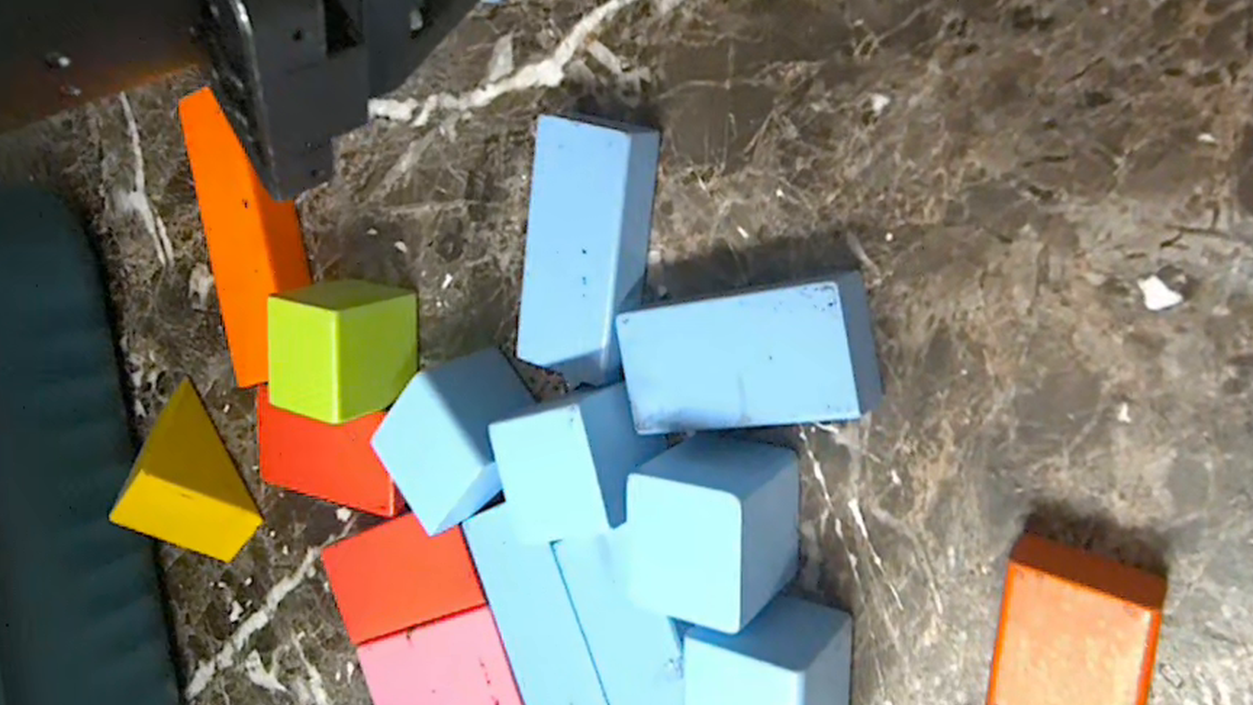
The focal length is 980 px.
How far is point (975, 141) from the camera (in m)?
0.207
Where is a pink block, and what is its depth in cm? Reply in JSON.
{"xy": [441, 681], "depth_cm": 28.0}
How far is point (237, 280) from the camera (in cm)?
30.9
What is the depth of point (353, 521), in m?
0.314
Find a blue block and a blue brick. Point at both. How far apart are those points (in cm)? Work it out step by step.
Blue block: at (741, 360), depth ≈ 22.3 cm
Blue brick: at (712, 493), depth ≈ 21.1 cm
Difference across the image ≈ 2.6 cm
Depth difference = 22.3 - 21.1 = 1.2 cm
Straight-line distance = √(difference across the image² + depth difference²) = √(2.6² + 1.2²) = 2.9 cm
